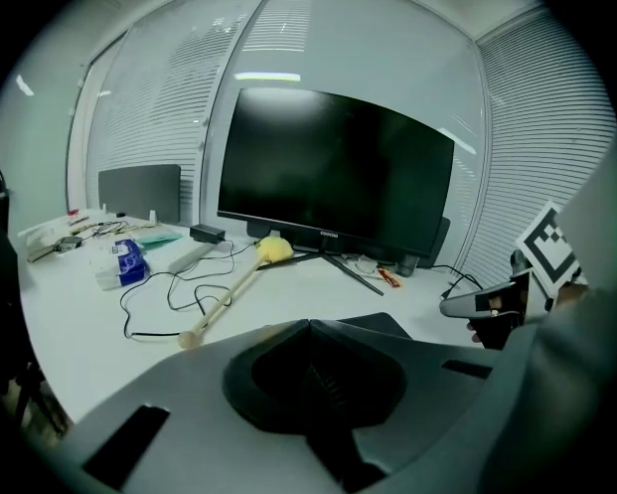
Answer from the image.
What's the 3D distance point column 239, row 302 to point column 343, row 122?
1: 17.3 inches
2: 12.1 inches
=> 1: 17.3 inches
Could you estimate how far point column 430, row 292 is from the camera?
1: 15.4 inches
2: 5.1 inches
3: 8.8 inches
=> 1: 15.4 inches
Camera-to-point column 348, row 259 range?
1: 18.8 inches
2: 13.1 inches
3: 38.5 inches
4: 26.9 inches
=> 1: 18.8 inches
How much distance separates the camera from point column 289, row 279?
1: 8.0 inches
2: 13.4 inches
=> 2: 13.4 inches
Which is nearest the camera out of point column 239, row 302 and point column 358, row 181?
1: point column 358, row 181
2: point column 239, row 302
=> 2: point column 239, row 302
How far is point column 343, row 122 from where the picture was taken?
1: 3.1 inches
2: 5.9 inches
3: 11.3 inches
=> 3: 11.3 inches
